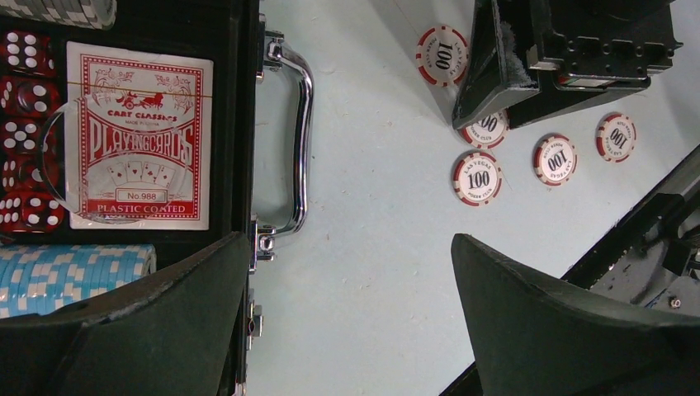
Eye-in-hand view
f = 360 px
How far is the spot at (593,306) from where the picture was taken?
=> 7 cm
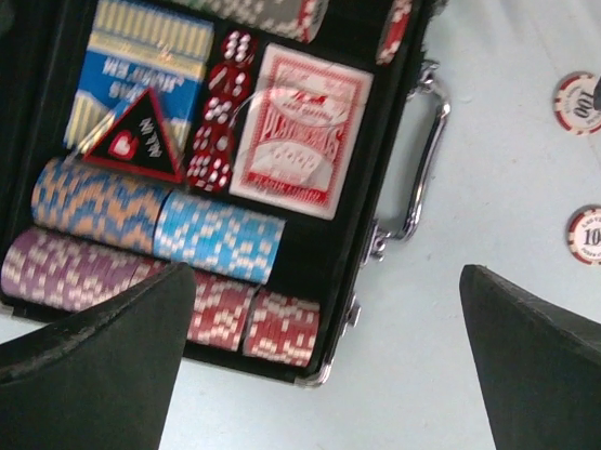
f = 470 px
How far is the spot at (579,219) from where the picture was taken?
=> 31 cm
